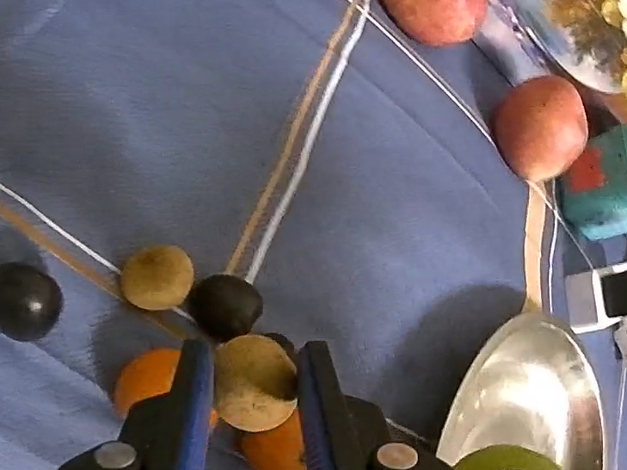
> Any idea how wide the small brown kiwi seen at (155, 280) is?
Roughly 3 centimeters.
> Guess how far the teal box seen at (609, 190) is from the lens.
Roughly 36 centimeters.
